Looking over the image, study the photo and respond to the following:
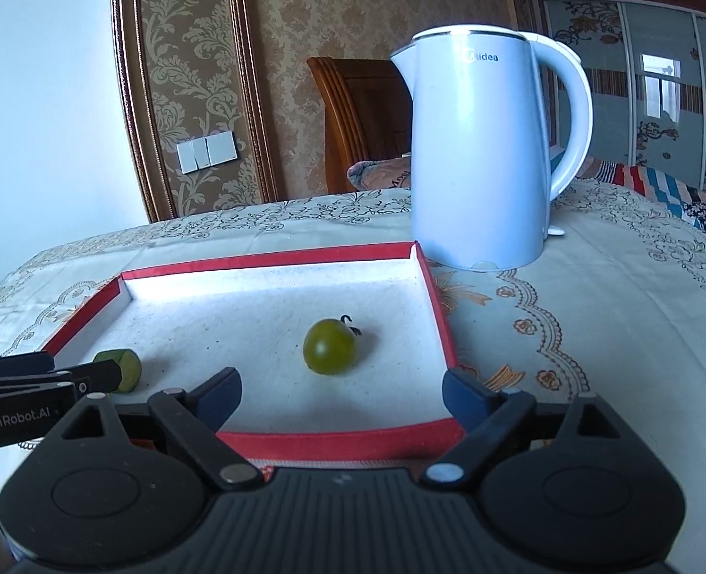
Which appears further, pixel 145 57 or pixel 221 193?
pixel 221 193

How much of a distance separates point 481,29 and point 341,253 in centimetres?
24.0

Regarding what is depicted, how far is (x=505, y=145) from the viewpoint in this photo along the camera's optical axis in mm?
275

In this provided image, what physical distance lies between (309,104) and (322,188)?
0.32 m

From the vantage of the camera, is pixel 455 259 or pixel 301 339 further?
pixel 455 259

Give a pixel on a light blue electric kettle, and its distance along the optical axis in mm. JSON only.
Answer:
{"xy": [485, 158], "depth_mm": 282}

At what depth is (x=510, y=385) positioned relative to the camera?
0.19 metres

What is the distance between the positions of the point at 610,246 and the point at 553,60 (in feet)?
0.71

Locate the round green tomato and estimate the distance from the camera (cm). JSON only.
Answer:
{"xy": [330, 346], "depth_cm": 20.4}

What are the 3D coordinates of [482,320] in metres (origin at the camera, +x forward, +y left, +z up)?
(0.250, -0.097, -0.025)

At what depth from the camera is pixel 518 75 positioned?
0.801 ft

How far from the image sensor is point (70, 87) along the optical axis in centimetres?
60.1

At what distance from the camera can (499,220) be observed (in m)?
0.30

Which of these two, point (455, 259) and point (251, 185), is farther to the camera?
point (251, 185)

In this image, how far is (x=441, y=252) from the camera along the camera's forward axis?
0.34 m

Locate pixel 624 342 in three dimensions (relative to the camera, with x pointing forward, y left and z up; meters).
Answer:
(0.201, -0.201, -0.041)

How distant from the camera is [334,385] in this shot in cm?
21.0

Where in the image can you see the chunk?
(124, 368)

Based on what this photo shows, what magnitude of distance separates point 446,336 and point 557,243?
250 mm

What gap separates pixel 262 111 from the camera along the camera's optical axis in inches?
38.57
